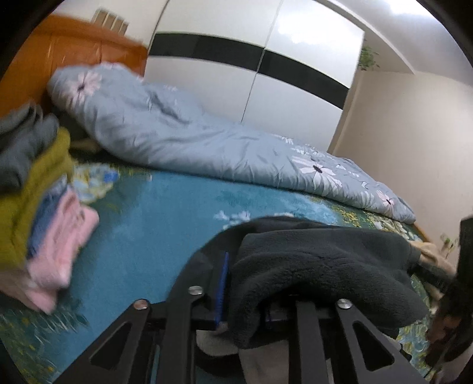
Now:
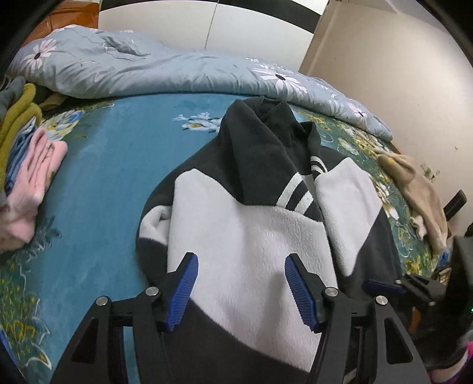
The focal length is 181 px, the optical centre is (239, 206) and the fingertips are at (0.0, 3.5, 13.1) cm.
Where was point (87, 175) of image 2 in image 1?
[120, 264]
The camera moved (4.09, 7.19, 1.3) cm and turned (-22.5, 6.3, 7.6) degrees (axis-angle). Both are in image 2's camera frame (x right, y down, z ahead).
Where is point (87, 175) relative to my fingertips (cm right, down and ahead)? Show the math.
Match in image 1: (120, 264)
Lens distortion: too large to triangulate
Estimated depth ~ 19.9 cm
Right of the camera ~ -23.1 cm
Down from the camera ~ -4.7 cm
Offset = (right, down, depth) - fingertips = (-23.1, -4.7, 19.9) - (0.0, 3.5, 13.1) = (-23.1, -8.2, 6.8) cm
Between the fingers? no
